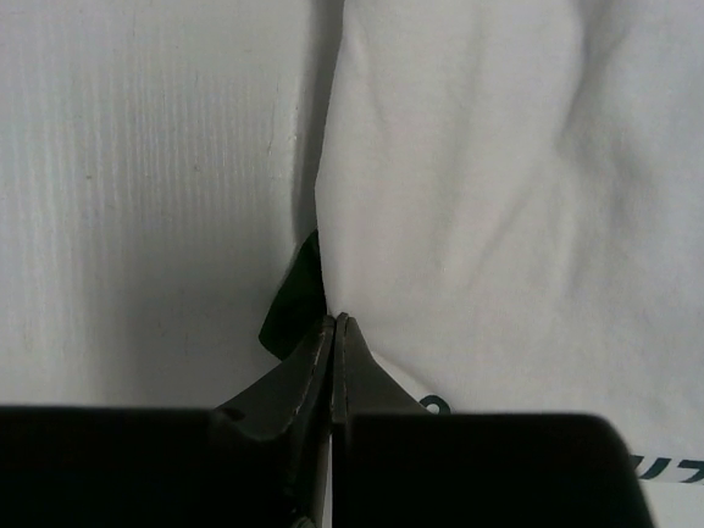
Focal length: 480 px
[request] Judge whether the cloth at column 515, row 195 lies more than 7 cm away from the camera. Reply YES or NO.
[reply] YES
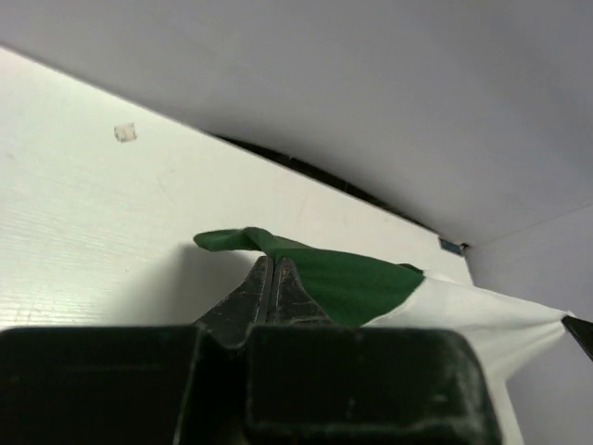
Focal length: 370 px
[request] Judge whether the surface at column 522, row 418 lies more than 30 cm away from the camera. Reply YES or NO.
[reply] YES
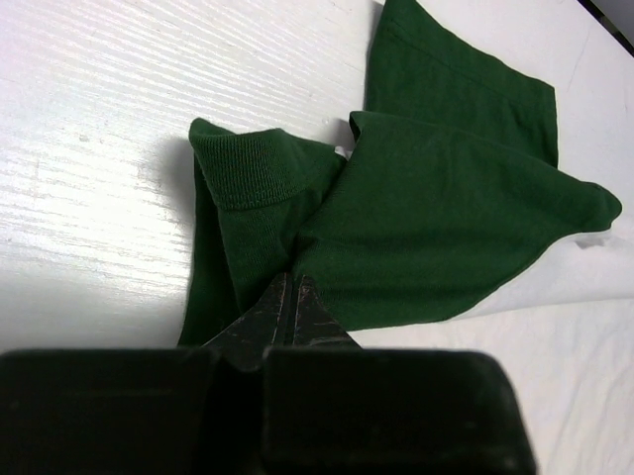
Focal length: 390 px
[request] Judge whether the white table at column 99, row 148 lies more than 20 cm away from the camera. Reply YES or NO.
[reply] NO
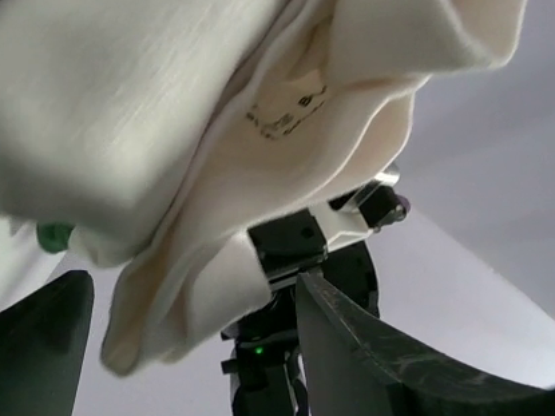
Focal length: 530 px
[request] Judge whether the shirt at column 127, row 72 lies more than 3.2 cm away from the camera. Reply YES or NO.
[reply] YES
